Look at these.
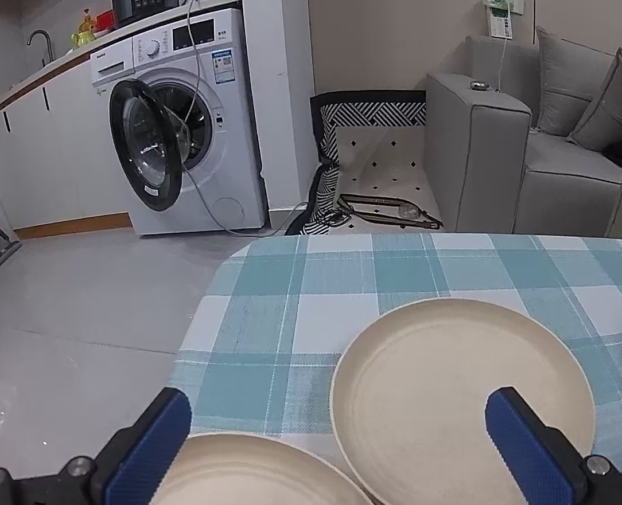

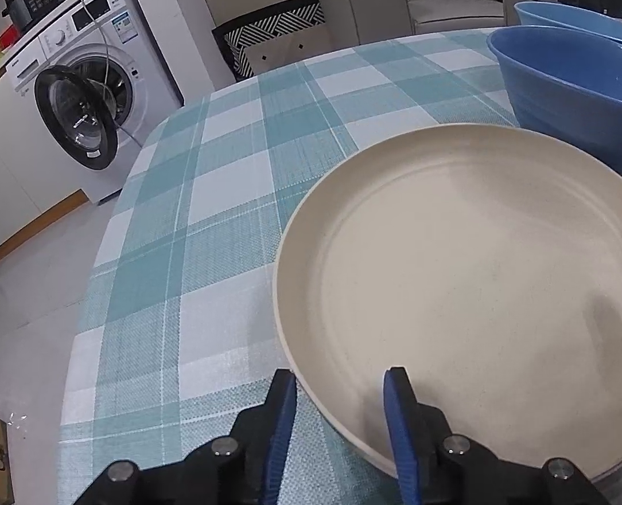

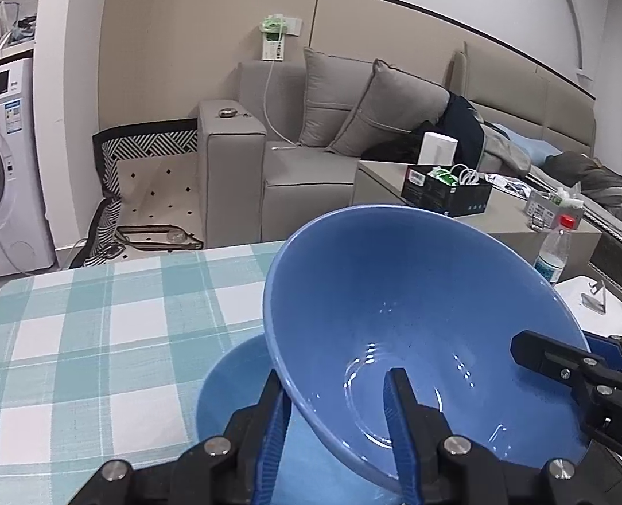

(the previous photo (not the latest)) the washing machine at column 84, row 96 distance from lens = 89.3 centimetres
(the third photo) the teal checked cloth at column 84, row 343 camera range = 35.9 centimetres
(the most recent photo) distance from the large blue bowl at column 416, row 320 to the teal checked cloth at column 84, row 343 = 38.4 centimetres
